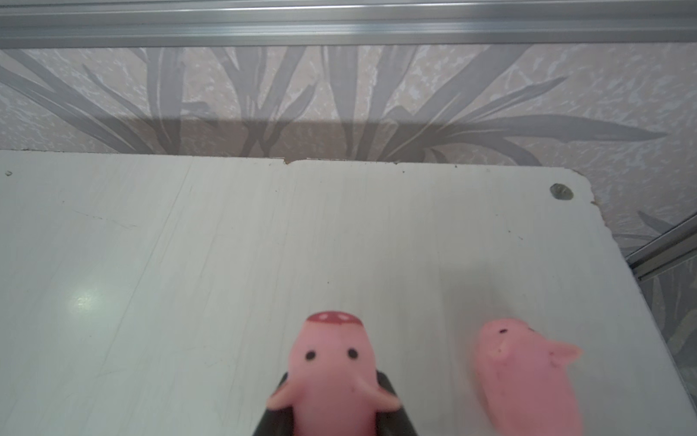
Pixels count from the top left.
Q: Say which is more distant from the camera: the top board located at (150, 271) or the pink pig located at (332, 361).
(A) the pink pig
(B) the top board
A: B
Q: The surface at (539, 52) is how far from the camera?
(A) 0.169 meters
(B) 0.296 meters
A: B
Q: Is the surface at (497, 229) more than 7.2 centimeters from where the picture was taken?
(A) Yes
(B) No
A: A
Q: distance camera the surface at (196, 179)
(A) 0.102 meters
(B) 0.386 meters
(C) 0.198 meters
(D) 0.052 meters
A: C
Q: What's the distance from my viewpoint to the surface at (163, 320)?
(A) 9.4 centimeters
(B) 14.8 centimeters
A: B
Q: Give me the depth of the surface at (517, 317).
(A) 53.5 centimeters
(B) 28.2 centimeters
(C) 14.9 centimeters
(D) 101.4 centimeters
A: C
